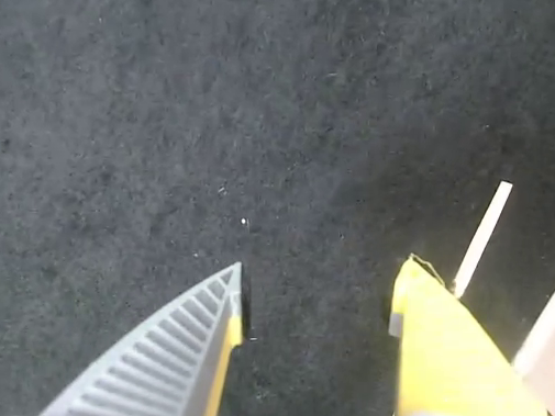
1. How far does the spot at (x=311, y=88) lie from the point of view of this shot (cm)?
The spot at (x=311, y=88) sits about 19.1 centimetres away.
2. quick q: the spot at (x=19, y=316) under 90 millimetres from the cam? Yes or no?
no
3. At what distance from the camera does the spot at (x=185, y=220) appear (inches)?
It's 8.1 inches away.
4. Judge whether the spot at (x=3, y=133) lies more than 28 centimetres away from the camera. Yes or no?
no
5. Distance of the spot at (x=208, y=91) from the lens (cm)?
Close to 19.2 centimetres.
